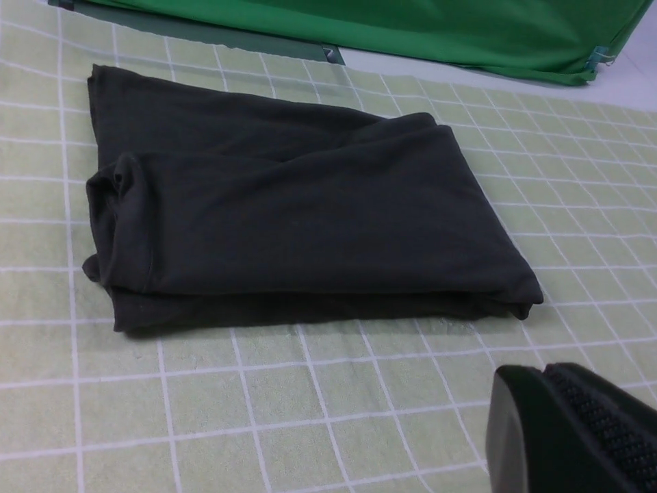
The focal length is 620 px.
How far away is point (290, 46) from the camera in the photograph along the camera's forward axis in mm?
665

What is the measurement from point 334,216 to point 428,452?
170 millimetres

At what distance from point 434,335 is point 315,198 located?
0.135 metres

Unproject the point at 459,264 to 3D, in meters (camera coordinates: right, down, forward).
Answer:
(0.098, 0.014, 0.465)

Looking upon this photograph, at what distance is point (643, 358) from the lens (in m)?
0.535

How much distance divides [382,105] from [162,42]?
0.231m

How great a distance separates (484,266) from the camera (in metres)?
0.474

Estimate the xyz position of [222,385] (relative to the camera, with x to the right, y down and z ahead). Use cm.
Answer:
(-6.4, 8.4, 37.1)

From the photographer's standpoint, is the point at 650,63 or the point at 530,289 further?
the point at 650,63

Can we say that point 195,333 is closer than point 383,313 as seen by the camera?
Yes

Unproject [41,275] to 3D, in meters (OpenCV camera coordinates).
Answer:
(-0.176, 0.018, 0.374)

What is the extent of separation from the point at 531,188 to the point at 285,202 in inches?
13.01

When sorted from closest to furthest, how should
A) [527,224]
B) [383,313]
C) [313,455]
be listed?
[313,455] < [383,313] < [527,224]

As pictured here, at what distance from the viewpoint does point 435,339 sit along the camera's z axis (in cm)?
46.1

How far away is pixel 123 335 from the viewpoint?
369mm

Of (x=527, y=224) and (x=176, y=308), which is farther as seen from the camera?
(x=527, y=224)

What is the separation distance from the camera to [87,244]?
402 millimetres

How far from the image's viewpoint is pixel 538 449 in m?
0.091

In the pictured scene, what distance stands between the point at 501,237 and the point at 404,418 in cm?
18.6

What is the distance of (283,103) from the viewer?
56.9 cm

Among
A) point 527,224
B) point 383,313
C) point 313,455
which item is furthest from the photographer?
point 527,224

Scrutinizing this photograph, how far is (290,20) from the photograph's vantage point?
667 mm

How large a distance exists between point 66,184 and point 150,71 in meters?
0.167
